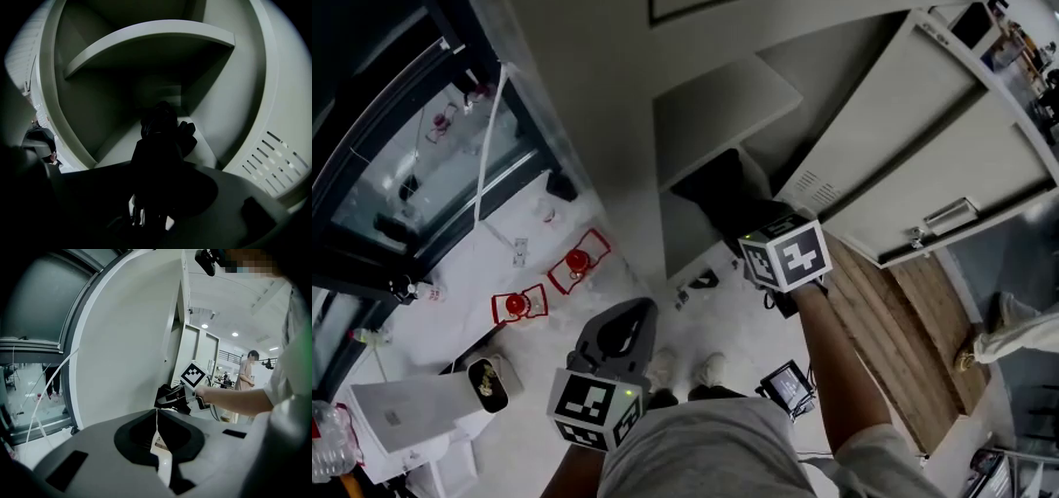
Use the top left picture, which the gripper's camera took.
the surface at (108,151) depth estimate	161 mm
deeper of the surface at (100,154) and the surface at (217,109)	the surface at (100,154)
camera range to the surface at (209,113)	147 mm
